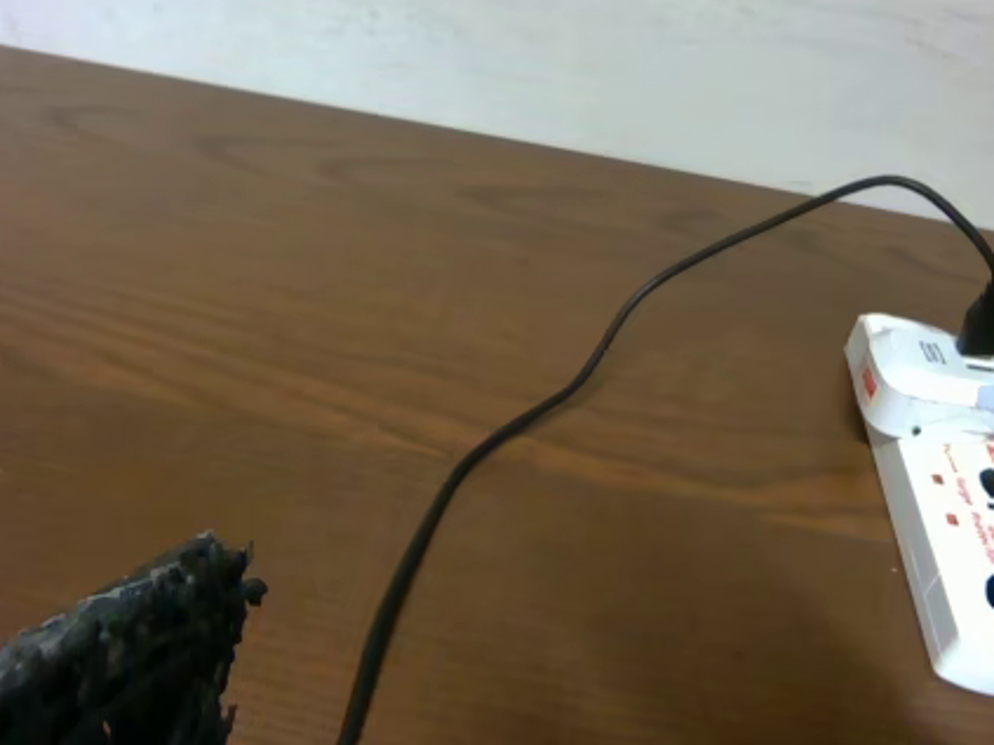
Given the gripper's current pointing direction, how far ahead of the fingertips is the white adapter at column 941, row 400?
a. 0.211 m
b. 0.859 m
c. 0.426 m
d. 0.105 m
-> a
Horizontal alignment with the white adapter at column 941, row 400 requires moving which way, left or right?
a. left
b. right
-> b
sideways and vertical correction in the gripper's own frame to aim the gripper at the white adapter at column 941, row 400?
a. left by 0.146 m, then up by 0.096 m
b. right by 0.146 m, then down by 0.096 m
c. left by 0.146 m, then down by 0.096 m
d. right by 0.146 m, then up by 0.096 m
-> b
